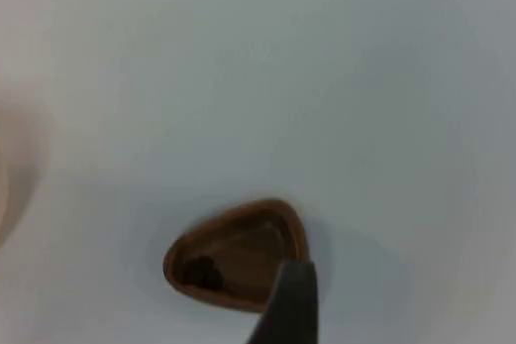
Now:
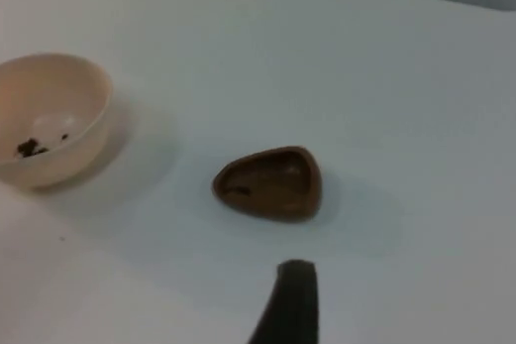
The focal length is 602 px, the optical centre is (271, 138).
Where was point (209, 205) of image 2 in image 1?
[163, 286]
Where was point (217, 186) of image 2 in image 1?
[170, 271]
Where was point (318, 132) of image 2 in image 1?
[294, 148]
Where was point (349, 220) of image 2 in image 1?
[345, 295]
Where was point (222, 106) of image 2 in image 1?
[160, 110]
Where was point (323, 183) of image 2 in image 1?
[308, 237]
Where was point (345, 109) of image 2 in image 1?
[326, 105]
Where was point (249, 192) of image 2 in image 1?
[214, 271]
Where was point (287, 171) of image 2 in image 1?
[261, 232]
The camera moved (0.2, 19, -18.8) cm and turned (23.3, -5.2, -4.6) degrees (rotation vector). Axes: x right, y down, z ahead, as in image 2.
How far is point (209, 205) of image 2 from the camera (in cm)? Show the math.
Same point in image 1: (163, 286)
Lens distortion: small
Corrected for the turn = (163, 286) rotated by (-23.3, 5.2, 4.6) degrees = (178, 578)
Shift in y = 578 - 205 = 373 px
Pixels from centre = 578 - 138 = 440 px
Depth = (focal length * move down - pixels from centre * move ahead) / shift = (602 * 19 - 440 * (-18.8)) / 373 = (11438 - (-8272)) / 373 = 19710 / 373 = 52.8 cm
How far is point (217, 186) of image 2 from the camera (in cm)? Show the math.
Same point in image 1: (170, 271)
Lens distortion: small
Corrected for the turn = (170, 271) rotated by (-23.3, 5.2, 4.6) degrees = (189, 558)
Shift in y = 558 - 186 = 372 px
Pixels from centre = 558 - 138 = 420 px
Depth = (focal length * move down - pixels from centre * move ahead) / shift = (602 * 19 - 420 * (-18.8)) / 372 = (11438 - (-7896)) / 372 = 19334 / 372 = 52.0 cm
